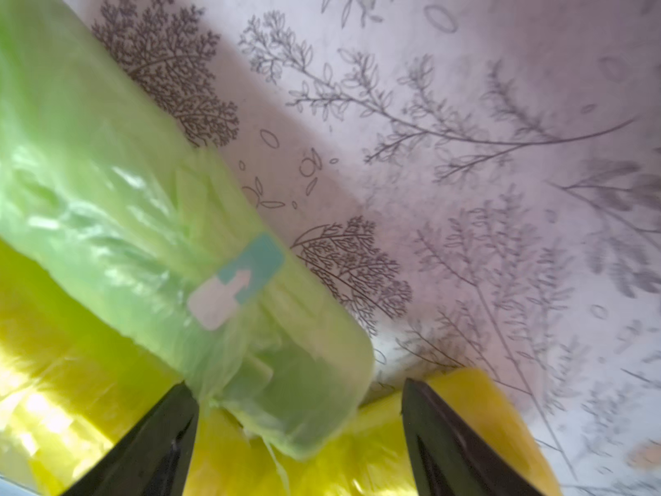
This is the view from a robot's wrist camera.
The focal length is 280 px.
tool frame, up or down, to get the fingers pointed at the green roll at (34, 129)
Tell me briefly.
The gripper should go up.
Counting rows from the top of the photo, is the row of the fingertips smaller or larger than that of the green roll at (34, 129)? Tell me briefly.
The row number is larger for the fingertips.
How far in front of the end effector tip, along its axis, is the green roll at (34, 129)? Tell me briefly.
Looks like 0.6 centimetres.
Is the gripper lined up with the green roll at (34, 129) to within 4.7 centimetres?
no
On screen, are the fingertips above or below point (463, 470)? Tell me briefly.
The fingertips appear above point (463, 470) in the image.
